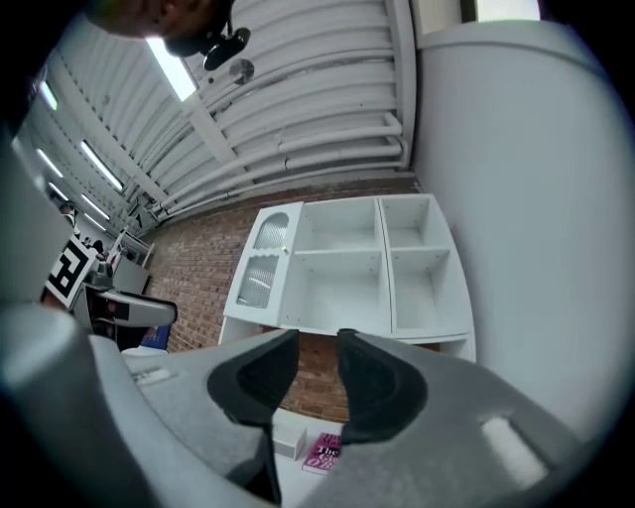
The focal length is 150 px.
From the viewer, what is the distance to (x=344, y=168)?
1240 millimetres

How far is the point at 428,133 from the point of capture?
80.5 cm

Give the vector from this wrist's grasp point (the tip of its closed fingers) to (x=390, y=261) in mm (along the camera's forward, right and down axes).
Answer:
(443, 289, -20)

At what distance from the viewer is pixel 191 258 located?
4.681 feet

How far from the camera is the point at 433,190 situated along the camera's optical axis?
93.1cm

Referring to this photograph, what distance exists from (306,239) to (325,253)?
24.0cm

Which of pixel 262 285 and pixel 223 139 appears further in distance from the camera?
pixel 223 139

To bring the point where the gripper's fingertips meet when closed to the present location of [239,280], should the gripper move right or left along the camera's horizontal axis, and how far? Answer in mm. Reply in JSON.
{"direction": "left", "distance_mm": 379}

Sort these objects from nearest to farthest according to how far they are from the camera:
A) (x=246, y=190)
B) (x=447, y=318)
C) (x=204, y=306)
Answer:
1. (x=447, y=318)
2. (x=204, y=306)
3. (x=246, y=190)

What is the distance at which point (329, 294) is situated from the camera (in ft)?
2.608

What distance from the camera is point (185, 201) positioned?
1.740 m

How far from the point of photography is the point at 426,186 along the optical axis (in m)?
1.039

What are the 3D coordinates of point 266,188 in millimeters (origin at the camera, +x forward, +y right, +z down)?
(1589, -597, -751)

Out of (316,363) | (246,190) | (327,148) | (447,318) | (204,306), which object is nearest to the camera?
(447,318)

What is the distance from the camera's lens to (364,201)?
765mm

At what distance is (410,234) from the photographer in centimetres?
84.4

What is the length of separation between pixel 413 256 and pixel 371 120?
142.1 centimetres

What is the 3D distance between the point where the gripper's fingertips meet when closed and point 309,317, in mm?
714

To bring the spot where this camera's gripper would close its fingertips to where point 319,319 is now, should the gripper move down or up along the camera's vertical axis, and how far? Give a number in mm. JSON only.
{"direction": "down", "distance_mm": 296}

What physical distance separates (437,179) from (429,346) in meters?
1.077

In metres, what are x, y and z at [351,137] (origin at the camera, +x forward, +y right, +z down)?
(0.968, 0.258, -0.894)

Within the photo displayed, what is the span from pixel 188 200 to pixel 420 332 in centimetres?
279.9

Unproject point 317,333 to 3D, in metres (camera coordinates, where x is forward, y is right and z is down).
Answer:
(0.494, -0.001, 0.288)

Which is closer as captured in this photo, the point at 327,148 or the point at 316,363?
the point at 316,363

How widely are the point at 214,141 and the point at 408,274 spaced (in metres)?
2.254

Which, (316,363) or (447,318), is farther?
(316,363)

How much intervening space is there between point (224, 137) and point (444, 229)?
2.222 m
